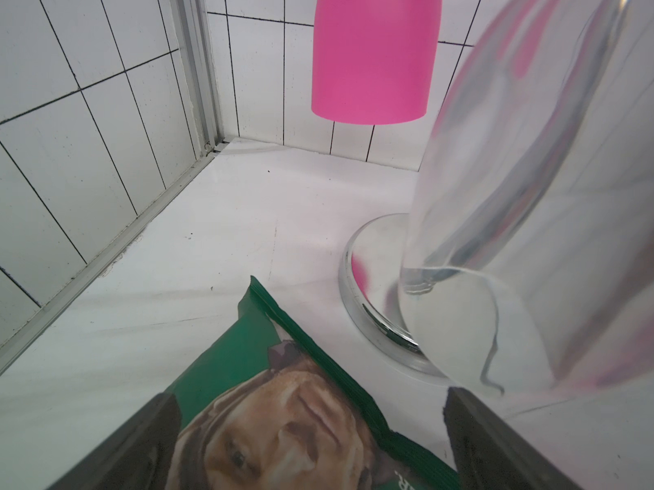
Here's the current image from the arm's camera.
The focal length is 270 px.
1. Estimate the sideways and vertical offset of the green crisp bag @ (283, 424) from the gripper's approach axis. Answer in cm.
Left: 0.7 centimeters, down: 3.0 centimeters.
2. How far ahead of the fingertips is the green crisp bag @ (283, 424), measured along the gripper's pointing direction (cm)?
About 1.1 centimeters.
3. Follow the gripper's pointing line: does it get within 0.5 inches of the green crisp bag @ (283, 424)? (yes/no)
No.
